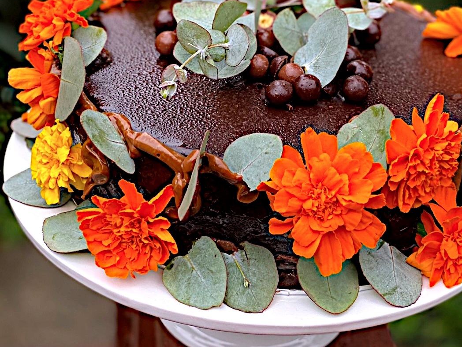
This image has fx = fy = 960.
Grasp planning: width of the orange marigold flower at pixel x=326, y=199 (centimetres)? 7.0 cm.
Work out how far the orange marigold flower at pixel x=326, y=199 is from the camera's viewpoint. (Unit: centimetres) 46.1 cm.
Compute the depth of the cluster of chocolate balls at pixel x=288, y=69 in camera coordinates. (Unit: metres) 0.513 m.
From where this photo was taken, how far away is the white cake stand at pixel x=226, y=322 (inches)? 18.6 in.
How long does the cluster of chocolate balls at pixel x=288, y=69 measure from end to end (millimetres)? 119 mm.
